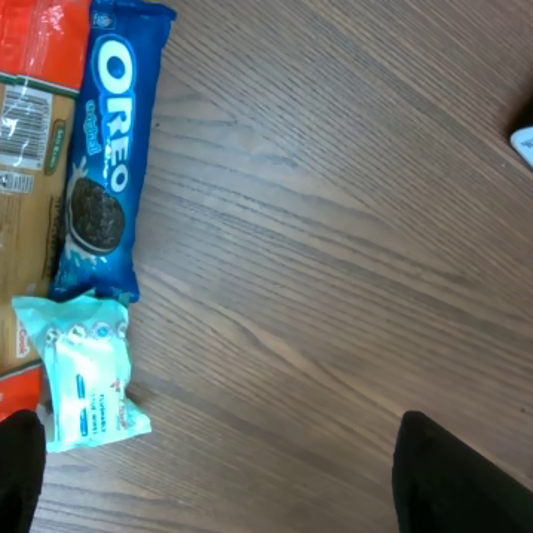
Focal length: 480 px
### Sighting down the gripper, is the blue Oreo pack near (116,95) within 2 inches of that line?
No.

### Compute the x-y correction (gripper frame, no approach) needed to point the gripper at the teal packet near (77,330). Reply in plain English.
To line the gripper up with the teal packet near (77,330) in its own frame, it should move 3.3 inches to the left and 3.8 inches down.

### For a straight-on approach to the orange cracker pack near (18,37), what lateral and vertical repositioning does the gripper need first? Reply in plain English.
Roughly 4.1 inches to the left and 2.7 inches up.

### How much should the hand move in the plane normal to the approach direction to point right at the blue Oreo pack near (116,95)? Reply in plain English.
The alignment correction needed for the blue Oreo pack near (116,95) in the tool frame is 2.2 inches to the left and 1.5 inches up.

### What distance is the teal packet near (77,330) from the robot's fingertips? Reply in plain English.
Something like 8.8 inches.

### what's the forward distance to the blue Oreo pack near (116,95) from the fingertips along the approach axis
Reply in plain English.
About 9.0 inches.

